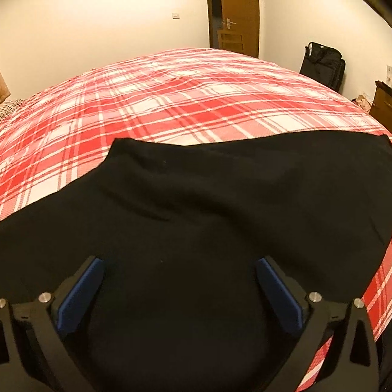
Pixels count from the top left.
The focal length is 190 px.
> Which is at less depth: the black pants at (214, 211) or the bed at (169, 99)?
The black pants
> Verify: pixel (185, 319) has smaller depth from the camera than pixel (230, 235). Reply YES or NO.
YES
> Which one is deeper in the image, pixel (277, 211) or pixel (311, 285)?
Pixel (277, 211)
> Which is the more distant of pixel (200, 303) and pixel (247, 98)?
Pixel (247, 98)
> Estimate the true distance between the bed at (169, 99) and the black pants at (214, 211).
Around 10.8 inches
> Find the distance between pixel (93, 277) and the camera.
Around 3.3 inches
